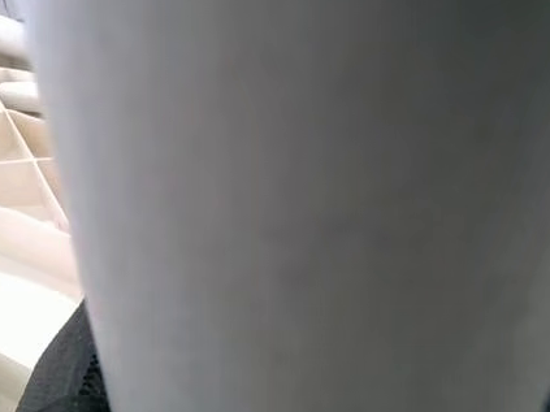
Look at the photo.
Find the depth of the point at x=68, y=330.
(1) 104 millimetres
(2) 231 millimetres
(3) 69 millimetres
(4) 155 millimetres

3

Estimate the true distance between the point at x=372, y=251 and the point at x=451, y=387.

21 millimetres

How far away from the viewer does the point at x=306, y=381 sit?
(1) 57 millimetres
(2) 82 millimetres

1

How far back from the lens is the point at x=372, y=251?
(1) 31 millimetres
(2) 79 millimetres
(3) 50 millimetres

3

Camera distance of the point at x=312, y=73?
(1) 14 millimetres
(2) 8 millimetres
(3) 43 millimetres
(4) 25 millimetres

3

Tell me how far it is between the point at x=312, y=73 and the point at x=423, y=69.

9 millimetres

